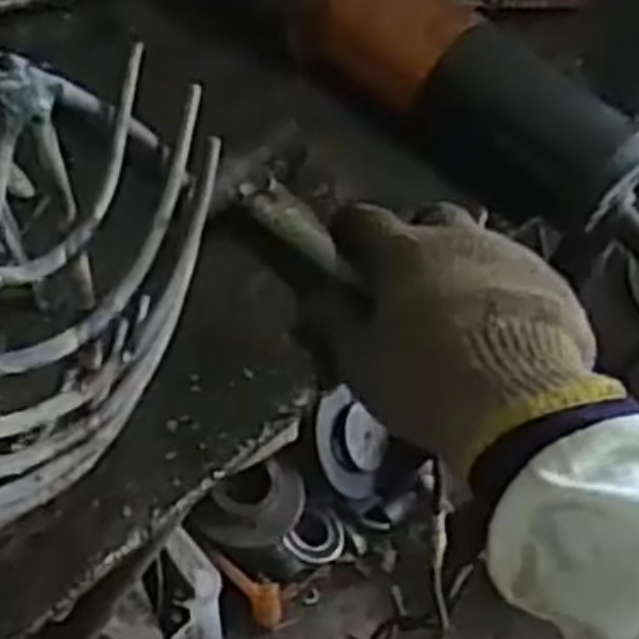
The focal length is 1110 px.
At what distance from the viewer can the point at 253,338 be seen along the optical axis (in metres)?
0.545

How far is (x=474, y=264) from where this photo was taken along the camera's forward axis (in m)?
0.470

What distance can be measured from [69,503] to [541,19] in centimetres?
38.4

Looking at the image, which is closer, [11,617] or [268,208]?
[11,617]

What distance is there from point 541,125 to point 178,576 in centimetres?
78.9

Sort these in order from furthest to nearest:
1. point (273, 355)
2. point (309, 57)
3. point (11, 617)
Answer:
point (309, 57) > point (273, 355) > point (11, 617)

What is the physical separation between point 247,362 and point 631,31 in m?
0.282

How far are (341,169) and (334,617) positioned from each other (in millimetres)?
881

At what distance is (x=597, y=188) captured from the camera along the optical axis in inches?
21.25

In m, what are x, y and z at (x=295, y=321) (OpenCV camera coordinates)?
(-0.013, 0.001, 0.551)

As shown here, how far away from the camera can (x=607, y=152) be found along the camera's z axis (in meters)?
0.535

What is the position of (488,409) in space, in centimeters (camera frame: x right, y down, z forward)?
(6.2, 3.4, 42.6)

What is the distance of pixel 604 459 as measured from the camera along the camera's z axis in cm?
40.1

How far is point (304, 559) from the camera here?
1.285 m

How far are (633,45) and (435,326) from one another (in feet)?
0.852

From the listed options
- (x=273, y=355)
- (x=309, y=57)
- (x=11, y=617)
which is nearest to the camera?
(x=11, y=617)

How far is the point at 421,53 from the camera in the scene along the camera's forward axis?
0.567 m

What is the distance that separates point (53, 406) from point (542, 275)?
26.1cm

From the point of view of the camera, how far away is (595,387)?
43.1 centimetres

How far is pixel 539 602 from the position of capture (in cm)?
42.3

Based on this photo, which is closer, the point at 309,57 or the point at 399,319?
the point at 399,319

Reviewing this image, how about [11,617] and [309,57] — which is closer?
[11,617]

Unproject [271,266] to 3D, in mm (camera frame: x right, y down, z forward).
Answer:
(-25, -26, 564)
